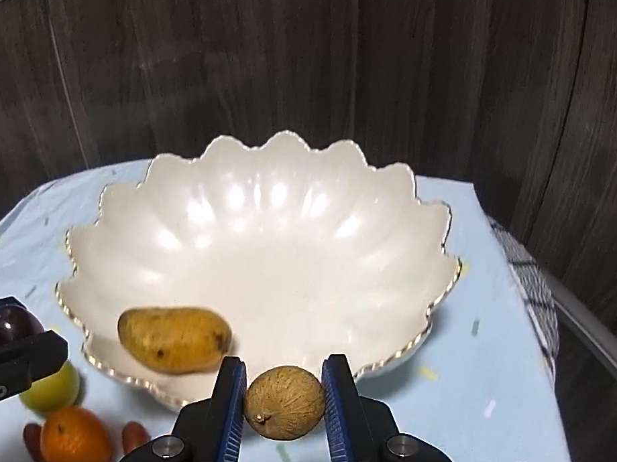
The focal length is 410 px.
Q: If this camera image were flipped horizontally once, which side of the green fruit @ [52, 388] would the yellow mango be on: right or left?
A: left
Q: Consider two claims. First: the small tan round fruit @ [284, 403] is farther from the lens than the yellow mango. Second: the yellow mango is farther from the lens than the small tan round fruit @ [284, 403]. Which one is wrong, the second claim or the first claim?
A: the first claim
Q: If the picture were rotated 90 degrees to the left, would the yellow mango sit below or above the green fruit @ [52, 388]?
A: above
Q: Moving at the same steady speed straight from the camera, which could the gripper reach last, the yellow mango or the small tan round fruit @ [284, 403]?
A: the yellow mango
